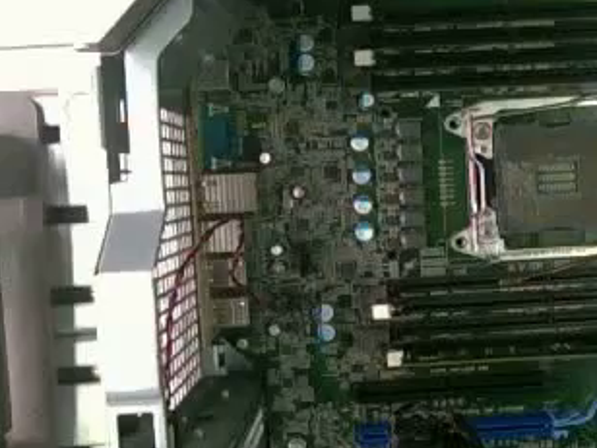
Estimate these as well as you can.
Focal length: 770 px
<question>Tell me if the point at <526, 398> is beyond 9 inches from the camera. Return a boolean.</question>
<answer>true</answer>
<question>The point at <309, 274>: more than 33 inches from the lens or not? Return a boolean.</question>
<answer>false</answer>
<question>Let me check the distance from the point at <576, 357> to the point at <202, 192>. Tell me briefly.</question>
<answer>Roughly 7.4 inches in a straight line.</answer>
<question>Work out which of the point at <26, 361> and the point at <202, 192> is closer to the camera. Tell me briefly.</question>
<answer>It looks like the point at <202, 192> is nearer.</answer>
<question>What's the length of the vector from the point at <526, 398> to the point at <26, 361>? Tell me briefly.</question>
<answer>That's roughly 9.6 inches.</answer>
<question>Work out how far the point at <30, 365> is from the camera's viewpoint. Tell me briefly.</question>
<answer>15.4 inches or so.</answer>
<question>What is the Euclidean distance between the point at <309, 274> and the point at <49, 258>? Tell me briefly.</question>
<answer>Roughly 5.2 inches.</answer>
